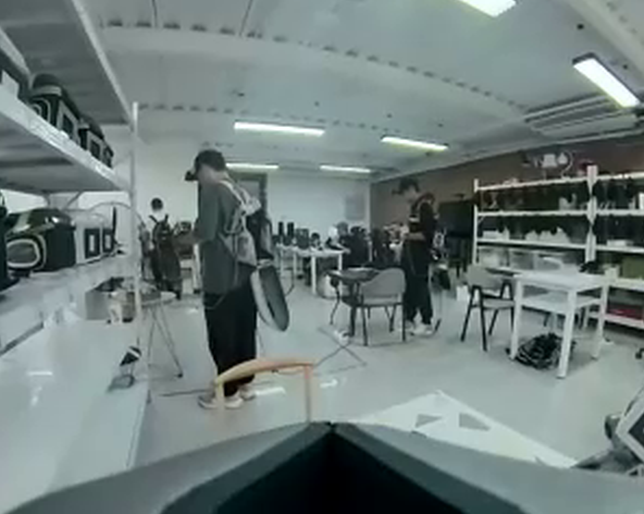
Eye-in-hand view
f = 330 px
**Question:** At what distance from the camera does point (x=558, y=70) appear? No need to be exact.
**Answer:** 2.7 m

**Question:** At what distance from the camera does point (x=277, y=53) appear? No need to be exact.
**Answer:** 2.7 m

**Question:** At what distance from the camera does point (x=536, y=377) appear? No need to be exact.
**Answer:** 2.2 m

